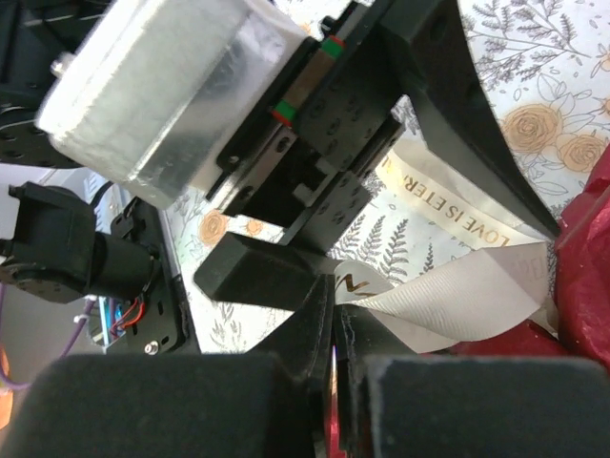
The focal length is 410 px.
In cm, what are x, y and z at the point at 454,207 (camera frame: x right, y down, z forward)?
(11.0, -1.6, 29.5)

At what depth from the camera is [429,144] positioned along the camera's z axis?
7.22 inches

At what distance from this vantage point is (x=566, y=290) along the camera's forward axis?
0.597 ft

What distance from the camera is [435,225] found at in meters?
0.30

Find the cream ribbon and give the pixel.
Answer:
(468, 296)

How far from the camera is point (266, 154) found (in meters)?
0.14

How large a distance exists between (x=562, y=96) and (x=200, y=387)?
12.83 inches

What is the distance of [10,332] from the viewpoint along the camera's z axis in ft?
1.93

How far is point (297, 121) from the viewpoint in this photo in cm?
12.7

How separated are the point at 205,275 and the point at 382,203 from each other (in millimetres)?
222

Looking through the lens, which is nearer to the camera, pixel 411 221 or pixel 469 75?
pixel 469 75

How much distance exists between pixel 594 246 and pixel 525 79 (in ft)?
0.57

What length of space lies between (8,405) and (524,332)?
60.1cm

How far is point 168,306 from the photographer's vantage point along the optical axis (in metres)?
0.42

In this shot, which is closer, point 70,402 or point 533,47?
point 70,402

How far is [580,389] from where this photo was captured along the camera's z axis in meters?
0.03

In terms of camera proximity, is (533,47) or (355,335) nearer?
(355,335)

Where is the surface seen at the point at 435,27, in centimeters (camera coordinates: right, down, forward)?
(3.9, -6.0, 11.9)
